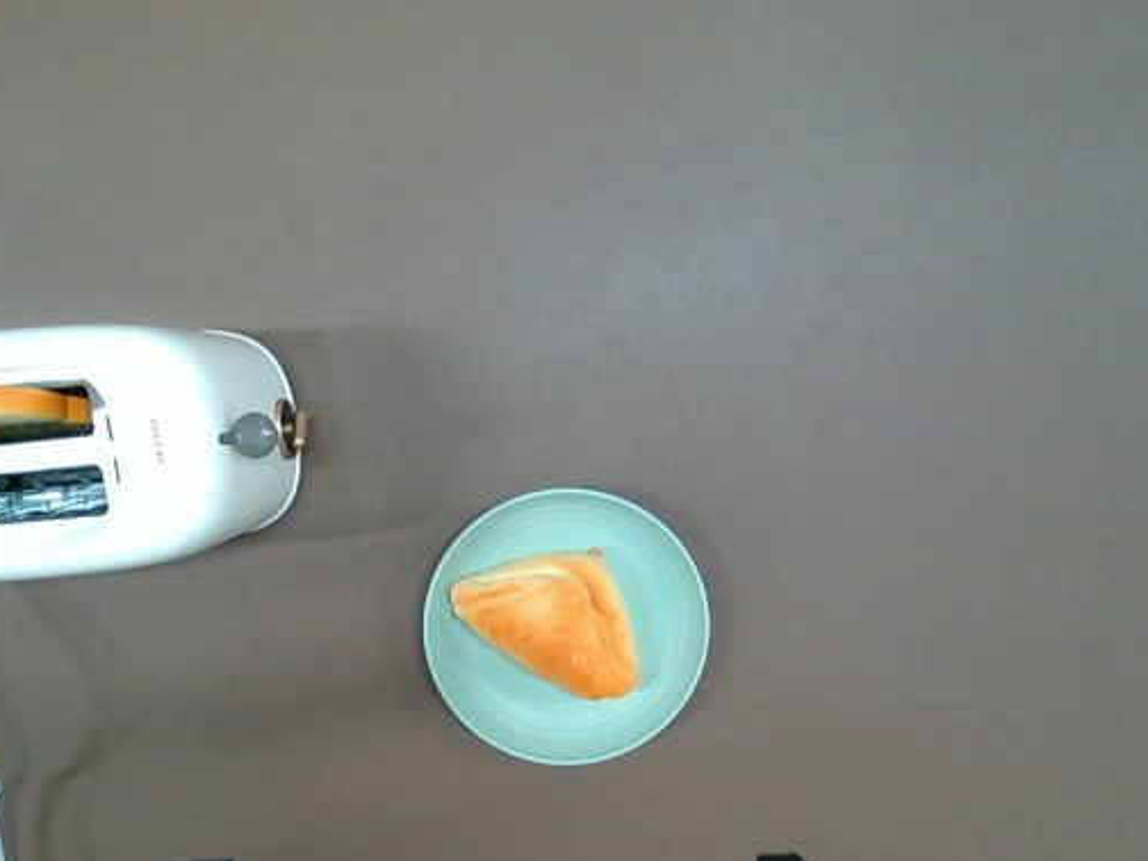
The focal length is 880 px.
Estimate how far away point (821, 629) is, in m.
0.64
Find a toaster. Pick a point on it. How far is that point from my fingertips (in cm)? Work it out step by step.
Where the fingertips would meet: pixel (506, 850), depth ≈ 15.5 cm
Toaster: pixel (183, 465), depth ≈ 44.9 cm
Ahead = object depth - fingertip depth = 44.9 - 15.5 = 29.4 cm
Right of the fingertips ≈ -18.4 cm
Down from the fingertips ≈ -9.6 cm
Total distance = √(ahead² + right² + down²) = √(29.4² + (-18.4)² + (-9.6)²) = 36.0 cm
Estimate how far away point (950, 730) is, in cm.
65.1
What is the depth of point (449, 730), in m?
0.65
